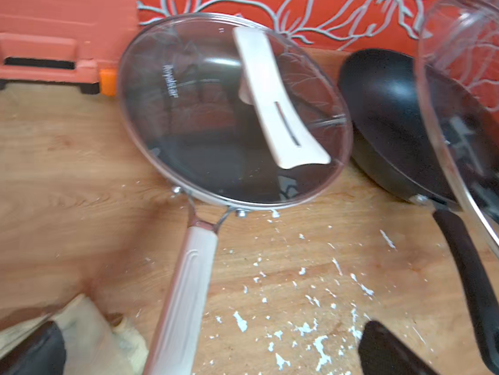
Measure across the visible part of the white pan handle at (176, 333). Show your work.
Physical span ≈ 3.0 cm
Edges: (156, 328), (198, 340)
Span in pixels = √((198 − 156)² + (340 − 328)²) = 44 px
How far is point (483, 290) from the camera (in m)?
0.295
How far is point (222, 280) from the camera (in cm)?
34.6
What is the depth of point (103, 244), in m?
0.335
